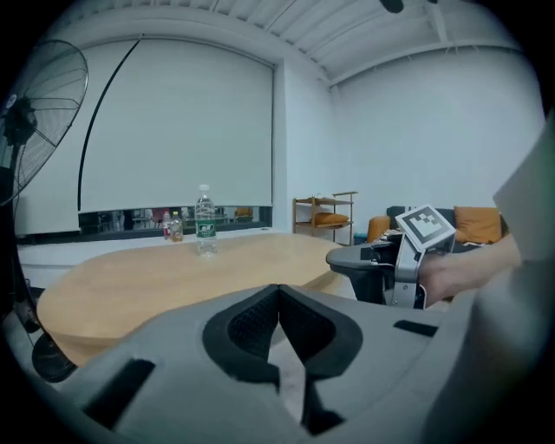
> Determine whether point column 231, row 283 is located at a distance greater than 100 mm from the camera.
Yep.
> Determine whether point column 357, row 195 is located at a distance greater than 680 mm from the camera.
Yep.
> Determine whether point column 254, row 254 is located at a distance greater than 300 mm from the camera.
Yep.
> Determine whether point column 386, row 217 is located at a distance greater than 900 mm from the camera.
Yep.
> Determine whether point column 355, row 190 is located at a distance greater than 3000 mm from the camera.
Nope.
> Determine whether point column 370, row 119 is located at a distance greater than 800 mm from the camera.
Yep.
